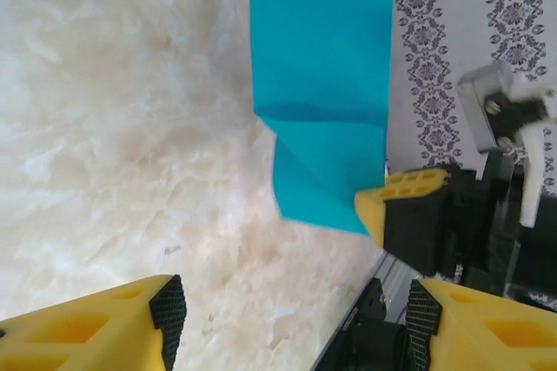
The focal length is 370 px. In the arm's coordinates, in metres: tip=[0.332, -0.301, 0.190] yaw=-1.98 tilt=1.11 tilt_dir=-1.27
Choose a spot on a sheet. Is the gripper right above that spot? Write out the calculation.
Sheet: pixel (323, 74)
Spot straight below the gripper: (13, 256)
Gap right in the picture ≈ 0.115 m
Gap up in the picture ≈ 0.113 m
Picture right, in the arm's axes = (cos(yaw), sin(yaw)) = (cos(-1.98), sin(-1.98)) = (-0.398, -0.917)
Picture up, in the arm's axes = (-sin(yaw), cos(yaw)) = (0.917, -0.398)
Move = gap right × picture right + gap up × picture up = 0.115 × (-0.398, -0.917) + 0.113 × (0.917, -0.398) = (0.058, -0.150) m
New position = tip + move = (0.332, -0.301) + (0.058, -0.150) = (0.390, -0.451) m
Distance to move = √(0.058² + (-0.150)²) = 0.161 m
Lined up (within 0.02 m)? 0.161 ≥ 0.02, so no
